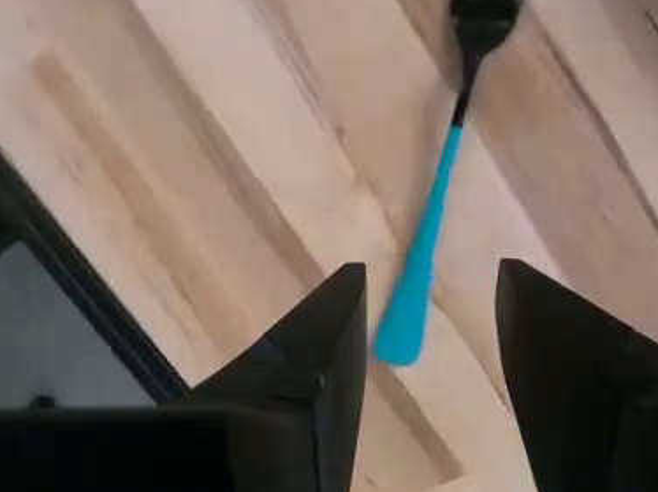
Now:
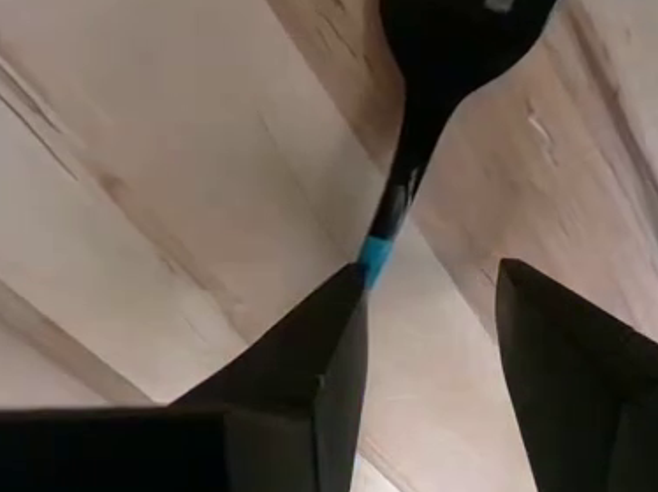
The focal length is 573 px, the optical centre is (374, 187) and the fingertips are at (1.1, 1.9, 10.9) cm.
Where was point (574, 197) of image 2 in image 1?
[553, 117]
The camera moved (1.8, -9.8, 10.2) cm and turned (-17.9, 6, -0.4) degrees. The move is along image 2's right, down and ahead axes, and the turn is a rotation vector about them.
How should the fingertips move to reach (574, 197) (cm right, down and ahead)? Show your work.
Same point in image 1: (553, 117)
Lens distortion: small
With the camera's turn undone = (553, 117) rotated by (17.9, -6, 0.4) degrees = (503, -73)
Shift in y = -73 − 197 = -270 px
Pixels from centre = -73 − 187 = -260 px
Depth = (focal length × move down − pixels from centre × move ahead) ÷ shift = (573 × (-9.8) − (-260) × 10.2) ÷ (-270) = (-5615.4 − (-2652)) ÷ (-270) = -2963.4 ÷ (-270) = 11.0 cm
Right of the camera = (x − centre x) × depth ÷ focal length = (574 − 374) × 11.0 ÷ 573 = 3.8 cm
Down from the camera = (y − centre y) × depth ÷ focal length = (197 − 187) × 11.0 ÷ 573 = 0.2 cm
Offset = (right, down, depth) − fingertips = (3.8, 0.2, 11.0) − (1.1, 1.9, 10.9) = (2.7, -1.7, 0.1) cm
Would the fingertips close on that exact spot? maybe
